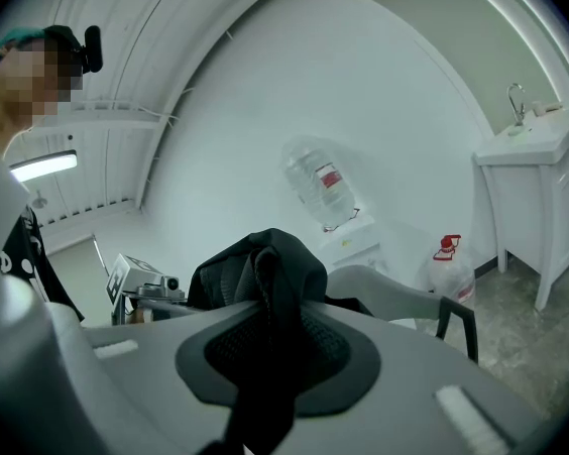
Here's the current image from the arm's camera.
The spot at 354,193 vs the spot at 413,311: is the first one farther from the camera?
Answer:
yes
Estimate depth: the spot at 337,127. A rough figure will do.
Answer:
84 cm
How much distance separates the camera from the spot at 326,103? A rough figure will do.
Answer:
81 cm
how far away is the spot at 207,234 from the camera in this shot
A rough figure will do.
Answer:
166 cm
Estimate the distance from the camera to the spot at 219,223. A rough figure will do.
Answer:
152 cm
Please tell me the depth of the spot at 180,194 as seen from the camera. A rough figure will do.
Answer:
172 cm
